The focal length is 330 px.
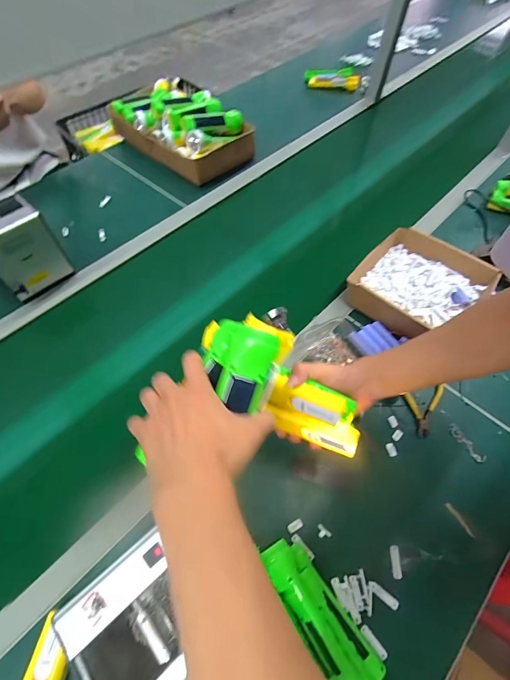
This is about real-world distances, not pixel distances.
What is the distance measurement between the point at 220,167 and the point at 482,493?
3.085 feet

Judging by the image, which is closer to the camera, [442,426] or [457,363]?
[457,363]

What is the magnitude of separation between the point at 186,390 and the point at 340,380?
0.657ft

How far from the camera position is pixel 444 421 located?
22.39 inches

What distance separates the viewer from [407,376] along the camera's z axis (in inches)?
16.50

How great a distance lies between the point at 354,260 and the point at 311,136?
2.491ft

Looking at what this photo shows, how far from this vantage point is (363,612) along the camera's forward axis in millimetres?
421

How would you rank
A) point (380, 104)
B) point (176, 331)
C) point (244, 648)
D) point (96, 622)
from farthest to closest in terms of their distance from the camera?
1. point (380, 104)
2. point (176, 331)
3. point (96, 622)
4. point (244, 648)

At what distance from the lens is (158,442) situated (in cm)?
23.9

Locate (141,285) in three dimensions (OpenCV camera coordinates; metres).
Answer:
(-0.295, -0.139, 0.836)

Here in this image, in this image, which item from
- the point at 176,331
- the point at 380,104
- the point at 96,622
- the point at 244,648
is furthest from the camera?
the point at 380,104

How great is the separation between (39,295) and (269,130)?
1075 millimetres

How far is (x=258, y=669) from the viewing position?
0.437 ft

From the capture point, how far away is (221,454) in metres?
0.241

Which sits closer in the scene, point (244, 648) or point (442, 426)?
point (244, 648)

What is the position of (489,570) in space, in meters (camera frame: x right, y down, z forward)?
(0.331, 0.327, 0.473)

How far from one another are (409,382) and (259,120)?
48.39 inches

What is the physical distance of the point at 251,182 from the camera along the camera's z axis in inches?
37.19

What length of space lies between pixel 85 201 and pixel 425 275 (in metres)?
0.835

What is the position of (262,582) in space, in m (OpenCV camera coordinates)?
(0.004, 0.128, 0.170)

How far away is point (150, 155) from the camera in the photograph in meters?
0.968

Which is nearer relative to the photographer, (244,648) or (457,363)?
(244,648)

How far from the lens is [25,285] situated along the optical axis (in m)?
0.649
